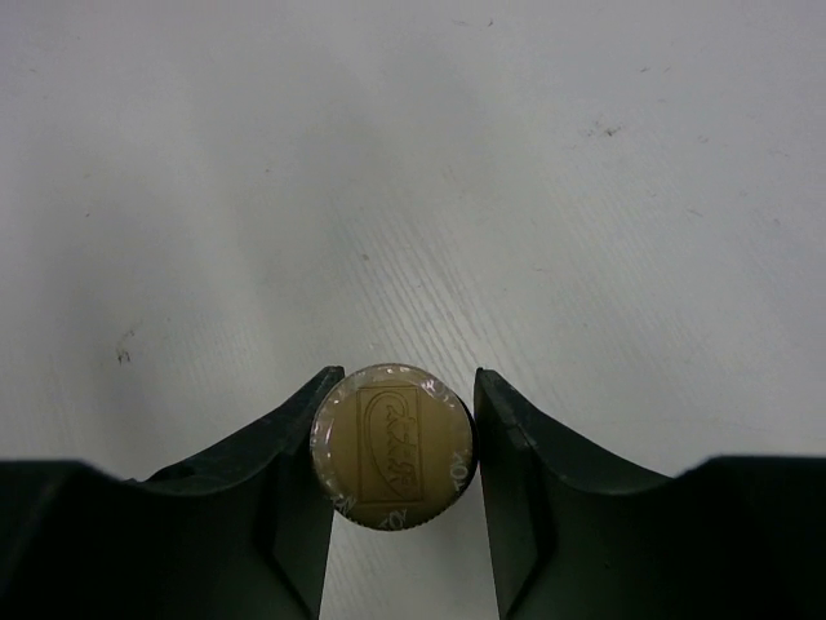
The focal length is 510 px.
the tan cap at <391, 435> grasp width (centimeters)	2.7
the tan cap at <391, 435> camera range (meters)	0.084
